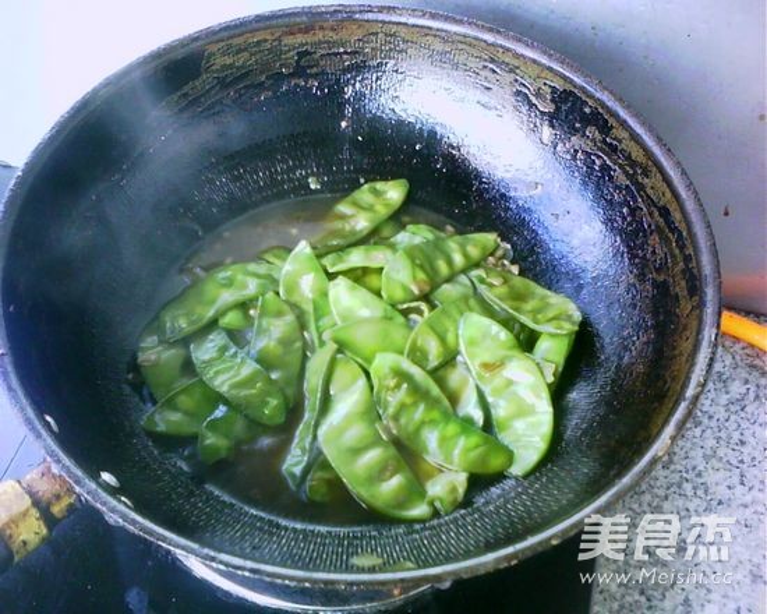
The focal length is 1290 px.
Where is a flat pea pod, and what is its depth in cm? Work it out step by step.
Pixel: (367, 448)
Edge pixels: (333, 364), (403, 519)
Span in pixels = √((403 - 333)² + (519 - 364)²) = 170 px
Actual span ≈ 7.8 cm
Distance = focal length × actual span / span in pixels = 1290 × 7.8 / 170 = 59.2 cm
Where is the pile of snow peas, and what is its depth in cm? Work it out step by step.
Pixel: (367, 359)
Edge pixels: (137, 355), (564, 363)
Span in pixels = √((564 - 137)² + (363 - 355)²) = 427 px
Actual span ≈ 20.6 cm
Distance = focal length × actual span / span in pixels = 1290 × 20.6 / 427 = 62.2 cm
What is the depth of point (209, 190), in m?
0.69
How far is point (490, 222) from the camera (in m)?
0.69
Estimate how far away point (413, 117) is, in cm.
68.8
